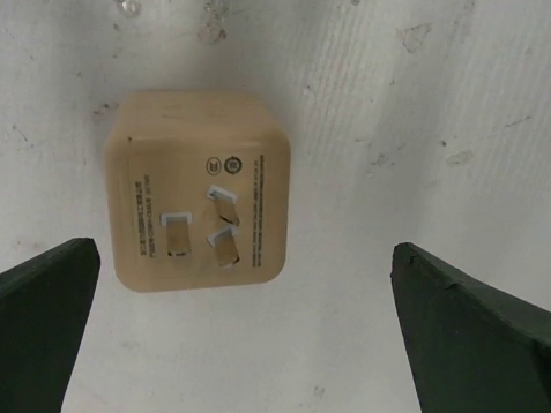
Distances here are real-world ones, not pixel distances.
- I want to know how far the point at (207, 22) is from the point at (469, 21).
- 10.5 centimetres
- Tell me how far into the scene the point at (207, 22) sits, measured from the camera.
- 18.8 centimetres
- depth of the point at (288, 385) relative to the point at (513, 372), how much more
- 19.1 centimetres
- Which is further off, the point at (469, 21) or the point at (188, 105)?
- the point at (469, 21)
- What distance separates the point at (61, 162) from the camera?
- 20.2 centimetres
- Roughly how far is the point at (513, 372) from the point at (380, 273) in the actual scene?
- 16.9 centimetres
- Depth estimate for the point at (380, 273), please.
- 24.7 centimetres
